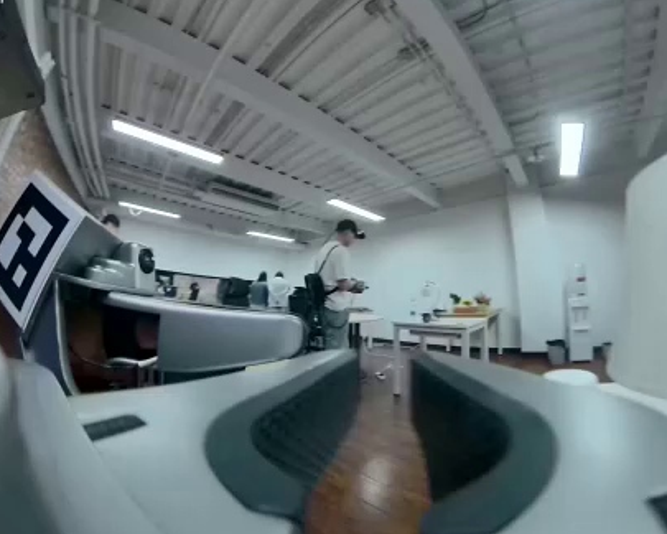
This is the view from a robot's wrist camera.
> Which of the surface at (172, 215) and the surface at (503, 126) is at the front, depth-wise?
The surface at (503, 126).
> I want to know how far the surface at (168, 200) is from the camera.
4.3 m.
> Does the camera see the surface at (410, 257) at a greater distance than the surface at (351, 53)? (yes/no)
Yes.
